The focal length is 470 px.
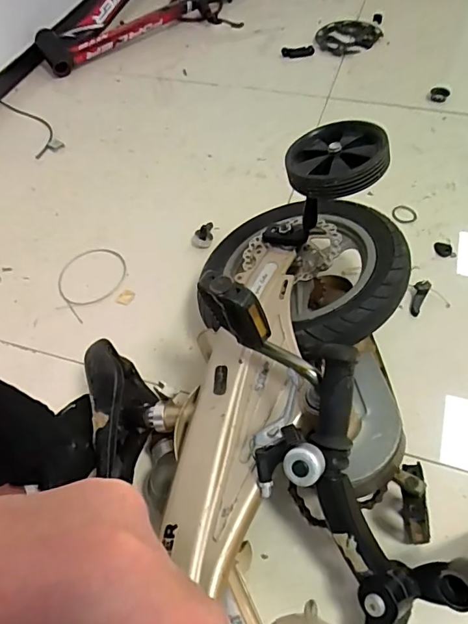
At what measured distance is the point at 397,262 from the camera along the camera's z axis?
1.933 feet

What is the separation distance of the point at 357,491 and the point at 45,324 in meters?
0.534

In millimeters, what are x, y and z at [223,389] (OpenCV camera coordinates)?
(-11, 85, 518)

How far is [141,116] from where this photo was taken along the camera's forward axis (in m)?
1.101

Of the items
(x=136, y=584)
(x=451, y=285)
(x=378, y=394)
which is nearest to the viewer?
(x=136, y=584)

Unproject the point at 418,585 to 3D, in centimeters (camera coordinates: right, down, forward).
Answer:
(18.1, 26.9, 46.2)

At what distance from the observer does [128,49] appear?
1.254 metres

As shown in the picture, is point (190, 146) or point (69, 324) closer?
point (69, 324)

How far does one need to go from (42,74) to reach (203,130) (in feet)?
1.653

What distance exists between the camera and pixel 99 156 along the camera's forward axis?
1003mm

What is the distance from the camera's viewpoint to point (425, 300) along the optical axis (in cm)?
73.2

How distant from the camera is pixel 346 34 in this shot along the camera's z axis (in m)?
1.244

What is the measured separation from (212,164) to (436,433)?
2.183 feet

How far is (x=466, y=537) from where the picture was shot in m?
0.540

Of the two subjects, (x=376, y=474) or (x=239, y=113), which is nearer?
(x=376, y=474)

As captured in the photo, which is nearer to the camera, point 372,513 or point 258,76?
point 372,513

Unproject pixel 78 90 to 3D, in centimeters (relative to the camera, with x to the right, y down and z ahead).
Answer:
(-38.2, -54.6, 115.9)

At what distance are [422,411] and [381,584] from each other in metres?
0.237

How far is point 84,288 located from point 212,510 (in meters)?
0.468

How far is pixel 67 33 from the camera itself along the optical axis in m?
1.217

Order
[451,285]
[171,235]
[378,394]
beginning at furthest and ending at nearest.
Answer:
[171,235] > [451,285] > [378,394]

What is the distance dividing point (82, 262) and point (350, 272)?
1.514 feet

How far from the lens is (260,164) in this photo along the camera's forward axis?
94.4 centimetres
